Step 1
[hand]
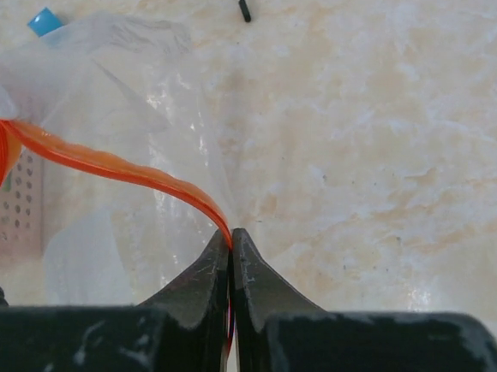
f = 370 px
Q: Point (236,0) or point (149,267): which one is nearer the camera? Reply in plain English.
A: Point (149,267) sits closer.
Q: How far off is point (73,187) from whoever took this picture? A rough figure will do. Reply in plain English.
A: About 16 inches from the camera.
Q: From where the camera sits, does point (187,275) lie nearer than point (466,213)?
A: Yes
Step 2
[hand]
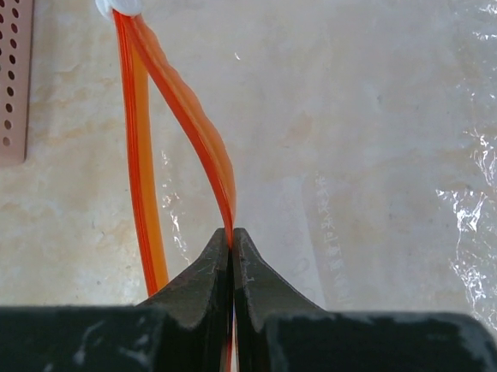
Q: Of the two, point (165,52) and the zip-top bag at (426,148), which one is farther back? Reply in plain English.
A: The more distant is point (165,52).
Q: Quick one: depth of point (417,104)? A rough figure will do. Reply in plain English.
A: About 10 inches from the camera.
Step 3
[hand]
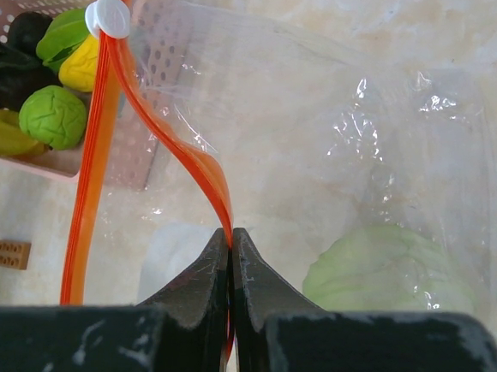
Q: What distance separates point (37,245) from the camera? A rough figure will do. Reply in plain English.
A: I'd say 17 inches.
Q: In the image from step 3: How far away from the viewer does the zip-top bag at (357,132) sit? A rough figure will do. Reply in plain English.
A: Maybe 11 inches.
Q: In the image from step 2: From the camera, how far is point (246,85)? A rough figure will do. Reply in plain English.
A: About 11 inches from the camera.
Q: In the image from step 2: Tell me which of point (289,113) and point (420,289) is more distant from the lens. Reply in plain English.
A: Point (289,113), it's more distant.
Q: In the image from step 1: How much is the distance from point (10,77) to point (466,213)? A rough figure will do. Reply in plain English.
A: I'd say 20 inches.
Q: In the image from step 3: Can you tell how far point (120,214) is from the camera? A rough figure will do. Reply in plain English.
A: Close to 15 inches.
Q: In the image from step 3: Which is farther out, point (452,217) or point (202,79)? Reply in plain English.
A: Farther: point (202,79)
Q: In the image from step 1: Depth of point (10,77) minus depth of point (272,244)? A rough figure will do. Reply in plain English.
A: By about 4 inches.
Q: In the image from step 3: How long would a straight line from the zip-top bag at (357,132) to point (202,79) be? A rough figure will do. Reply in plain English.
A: Roughly 7 inches.
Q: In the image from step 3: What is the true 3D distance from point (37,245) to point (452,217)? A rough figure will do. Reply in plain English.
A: It's about 17 inches.
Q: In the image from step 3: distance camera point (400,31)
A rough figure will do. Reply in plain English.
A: 11 inches from the camera.
